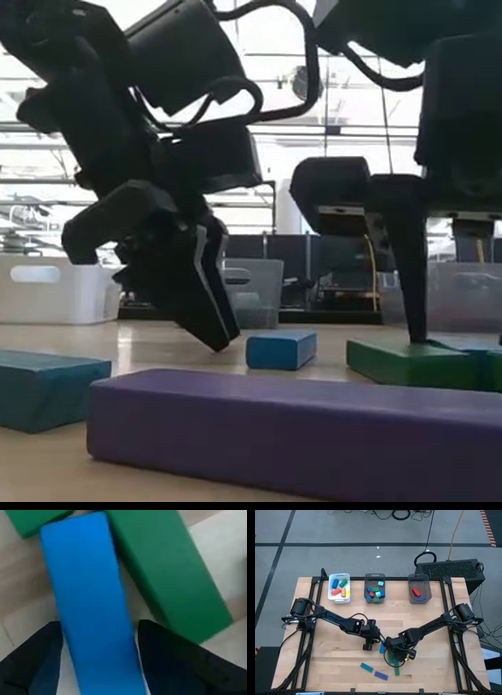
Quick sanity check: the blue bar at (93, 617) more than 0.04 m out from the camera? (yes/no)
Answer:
yes
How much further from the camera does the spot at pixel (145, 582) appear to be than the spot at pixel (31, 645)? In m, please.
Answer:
approx. 0.024 m
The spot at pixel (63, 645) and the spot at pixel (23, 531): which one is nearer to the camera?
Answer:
the spot at pixel (23, 531)
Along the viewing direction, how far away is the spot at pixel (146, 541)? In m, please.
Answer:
approx. 0.099 m
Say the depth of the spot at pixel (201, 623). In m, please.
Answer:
approx. 0.110 m
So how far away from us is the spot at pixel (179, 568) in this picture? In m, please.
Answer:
approx. 0.104 m
